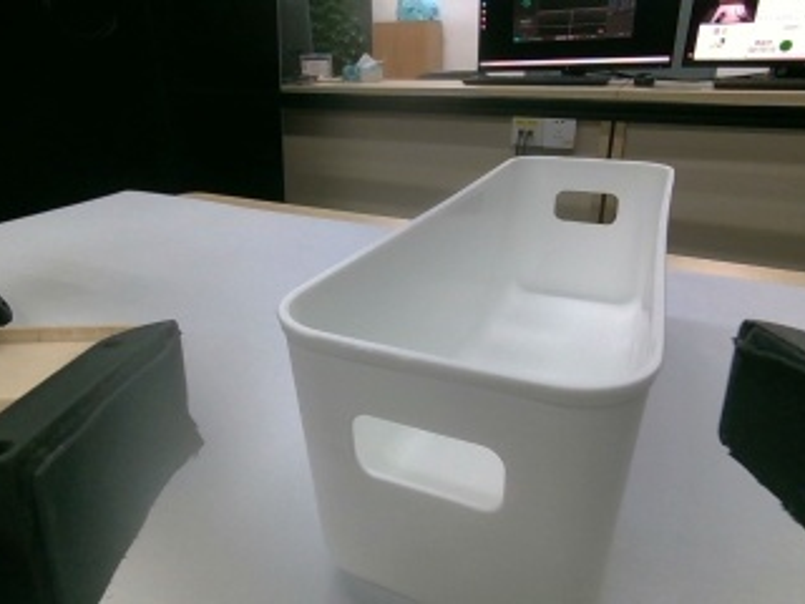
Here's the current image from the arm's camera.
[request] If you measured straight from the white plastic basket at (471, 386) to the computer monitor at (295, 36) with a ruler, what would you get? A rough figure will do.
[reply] 229 cm
